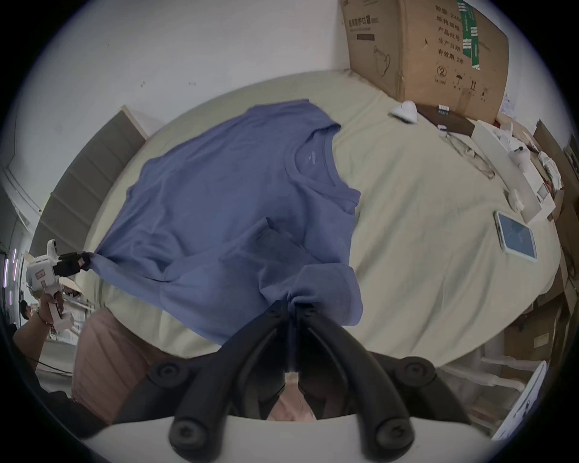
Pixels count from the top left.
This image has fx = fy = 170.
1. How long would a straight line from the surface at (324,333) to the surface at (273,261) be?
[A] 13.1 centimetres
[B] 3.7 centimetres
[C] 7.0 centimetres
[A] 13.1 centimetres
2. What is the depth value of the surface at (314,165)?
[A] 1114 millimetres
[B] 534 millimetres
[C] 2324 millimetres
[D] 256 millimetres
[D] 256 millimetres
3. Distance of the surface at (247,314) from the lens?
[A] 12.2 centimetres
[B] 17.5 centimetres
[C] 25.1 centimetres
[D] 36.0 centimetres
[B] 17.5 centimetres
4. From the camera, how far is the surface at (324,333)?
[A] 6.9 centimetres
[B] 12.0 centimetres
[A] 6.9 centimetres
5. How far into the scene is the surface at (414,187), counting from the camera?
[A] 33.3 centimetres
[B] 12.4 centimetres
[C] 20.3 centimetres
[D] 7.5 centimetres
[C] 20.3 centimetres
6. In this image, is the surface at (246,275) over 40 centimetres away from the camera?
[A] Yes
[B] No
[B] No
